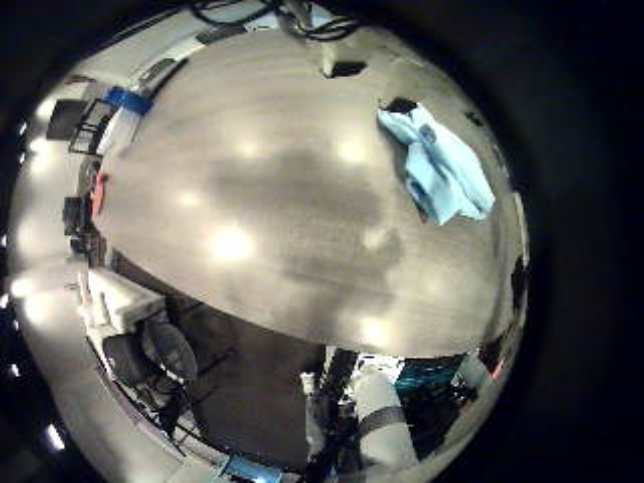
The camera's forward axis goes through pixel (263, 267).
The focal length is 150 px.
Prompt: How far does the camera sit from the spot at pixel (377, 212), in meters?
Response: I'd estimate 0.165 meters.

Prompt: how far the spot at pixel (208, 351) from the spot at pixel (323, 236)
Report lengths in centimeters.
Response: Somewhere around 159.9 centimeters.

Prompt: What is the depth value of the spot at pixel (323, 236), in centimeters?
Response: 19.4 centimeters.

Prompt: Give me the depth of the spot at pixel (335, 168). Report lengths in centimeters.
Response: The depth is 17.5 centimeters.

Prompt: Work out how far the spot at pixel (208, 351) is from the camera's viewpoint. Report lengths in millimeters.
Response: 1362 millimeters or so.

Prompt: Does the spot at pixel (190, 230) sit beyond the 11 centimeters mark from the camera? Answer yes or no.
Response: Yes

